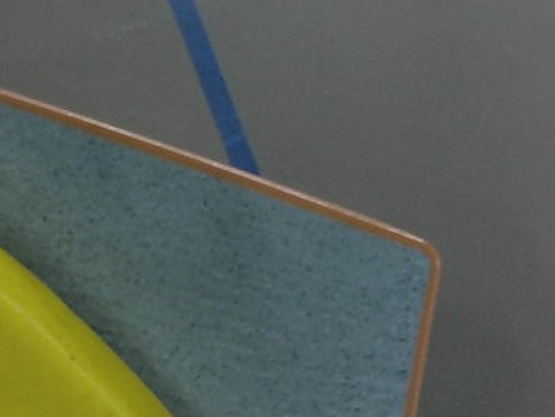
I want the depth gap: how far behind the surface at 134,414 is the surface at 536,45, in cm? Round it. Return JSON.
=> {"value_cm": 16}
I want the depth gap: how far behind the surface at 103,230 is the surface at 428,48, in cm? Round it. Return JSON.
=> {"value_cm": 11}
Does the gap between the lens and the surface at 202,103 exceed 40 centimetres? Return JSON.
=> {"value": false}
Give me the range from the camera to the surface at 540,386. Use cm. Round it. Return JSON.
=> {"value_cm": 29}
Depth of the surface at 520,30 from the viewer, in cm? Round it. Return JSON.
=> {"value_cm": 33}
